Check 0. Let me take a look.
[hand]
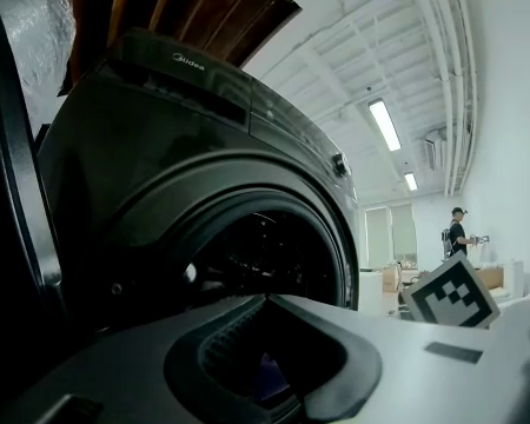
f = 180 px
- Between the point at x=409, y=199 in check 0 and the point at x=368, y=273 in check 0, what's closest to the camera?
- The point at x=368, y=273 in check 0
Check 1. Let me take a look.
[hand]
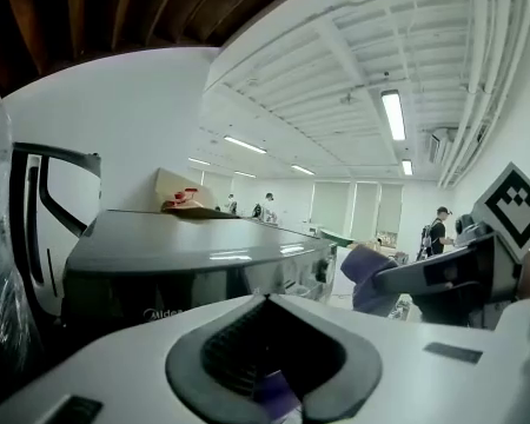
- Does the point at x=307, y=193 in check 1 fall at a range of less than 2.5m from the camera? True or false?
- False
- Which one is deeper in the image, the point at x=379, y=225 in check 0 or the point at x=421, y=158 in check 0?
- The point at x=379, y=225 in check 0
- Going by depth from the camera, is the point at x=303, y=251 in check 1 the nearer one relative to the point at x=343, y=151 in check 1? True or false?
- True
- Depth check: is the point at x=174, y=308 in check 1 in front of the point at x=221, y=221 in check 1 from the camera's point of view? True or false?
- True
